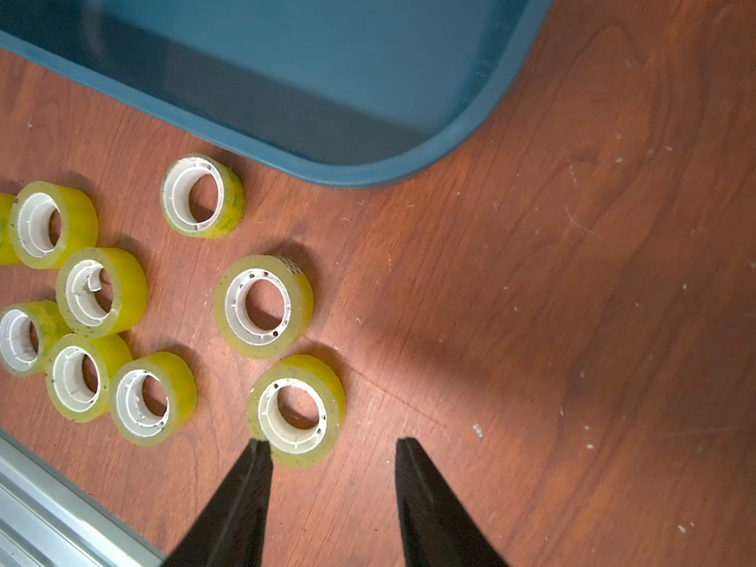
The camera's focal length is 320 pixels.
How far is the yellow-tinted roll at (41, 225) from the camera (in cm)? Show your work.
Actual size ≈ 5.0 cm
Edges: (10, 225), (98, 225)
Apparent size = 98 - 10 = 88 px
Distance from the camera = focal length × actual size / apparent size = 320 × 5.0 / 88 = 18.2 cm
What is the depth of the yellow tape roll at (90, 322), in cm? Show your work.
Actual size ≈ 5.0 cm
Edges: (57, 295), (147, 288)
Apparent size = √((147 - 57)² + (295 - 288)²) = 90 px
Distance from the camera = focal length × actual size / apparent size = 320 × 5.0 / 90 = 17.8 cm
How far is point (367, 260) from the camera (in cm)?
16.0
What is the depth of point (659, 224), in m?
0.133
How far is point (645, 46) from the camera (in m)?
0.131
